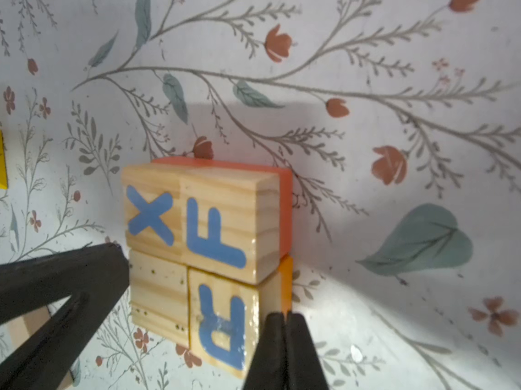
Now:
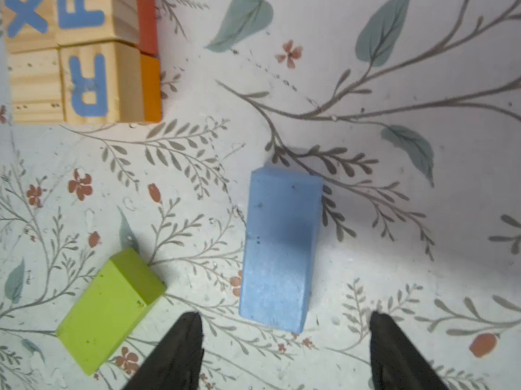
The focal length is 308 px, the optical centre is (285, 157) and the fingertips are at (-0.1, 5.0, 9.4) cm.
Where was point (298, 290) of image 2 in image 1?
out of view
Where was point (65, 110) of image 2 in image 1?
[191, 338]
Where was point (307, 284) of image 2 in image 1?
out of view
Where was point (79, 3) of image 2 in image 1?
[215, 231]
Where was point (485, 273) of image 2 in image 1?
out of view
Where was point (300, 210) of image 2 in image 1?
out of view
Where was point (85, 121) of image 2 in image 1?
[214, 362]
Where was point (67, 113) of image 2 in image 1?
[193, 343]
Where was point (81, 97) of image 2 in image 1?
[211, 335]
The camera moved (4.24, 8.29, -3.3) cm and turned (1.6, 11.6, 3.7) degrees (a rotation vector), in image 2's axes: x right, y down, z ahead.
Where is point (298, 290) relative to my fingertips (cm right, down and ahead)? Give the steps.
Same point in image 1: out of view, so can't triangulate
Estimated depth ≈ 12.5 cm
Right of the camera ≈ 0.5 cm
Down from the camera ≈ 5.1 cm
From the fingertips = (right, down, depth) − fingertips = (0.5, 5.1, 12.5) − (-0.1, 5.0, 9.4) = (0.6, 0.1, 3.1) cm
Between the fingers? no
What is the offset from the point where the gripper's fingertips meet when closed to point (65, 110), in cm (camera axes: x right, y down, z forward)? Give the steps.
Same point in image 1: (191, 338)
Lens distortion: small
With the camera's turn undone = (191, 338) rotated by (-1.6, -11.6, -3.7) degrees = (129, 374)
Shift in y = 374 − 110 = 264 px
Pixels from centre = 374 − 157 = 217 px
Depth = (focal length × move down − pixels from centre × move ahead) / shift = (308 × 8.29 − 217 × (-3.3)) / 264 = (2553.32 − (-716.1)) / 264 = 3269.42 / 264 = 12.4 cm
Right of the camera = (x − centre x) × depth / focal length = (65 − 285) × 12.4 / 308 = -8.9 cm
Down from the camera = (y − centre y) × depth / focal length = (110 − 157) × 12.4 / 308 = -1.9 cm
From the fingertips = (right, down, depth) − fingertips = (-8.9, -1.9, 12.4) − (-0.1, 5.0, 9.4) = (-8.8, -6.9, 3.0) cm
Between the fingers? no
